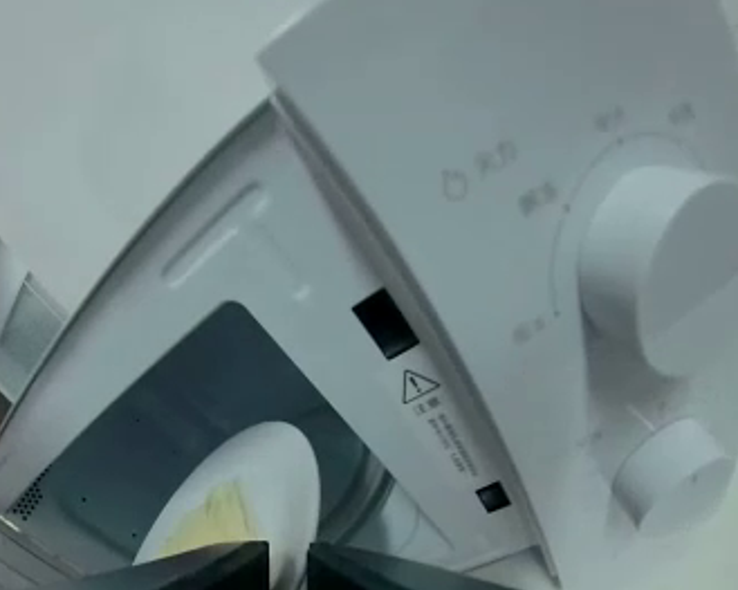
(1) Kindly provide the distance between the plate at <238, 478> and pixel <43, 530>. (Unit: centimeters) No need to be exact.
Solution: 23
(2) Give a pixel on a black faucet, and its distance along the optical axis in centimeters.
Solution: Not found.
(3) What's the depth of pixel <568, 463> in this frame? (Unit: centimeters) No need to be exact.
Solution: 9
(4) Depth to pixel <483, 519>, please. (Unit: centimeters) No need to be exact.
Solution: 14
